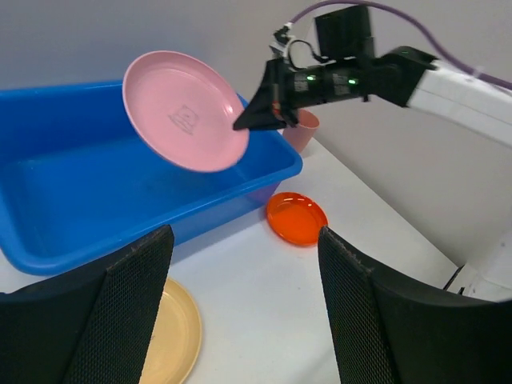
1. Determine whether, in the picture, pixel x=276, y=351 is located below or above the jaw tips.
below
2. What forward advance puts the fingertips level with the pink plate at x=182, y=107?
315 millimetres
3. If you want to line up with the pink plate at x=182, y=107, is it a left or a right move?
left
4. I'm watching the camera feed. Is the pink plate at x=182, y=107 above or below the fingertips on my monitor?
above
